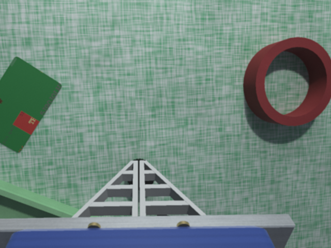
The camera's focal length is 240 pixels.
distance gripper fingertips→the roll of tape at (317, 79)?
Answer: Estimated at 0.265 m.
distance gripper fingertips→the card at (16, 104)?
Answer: Estimated at 0.173 m.
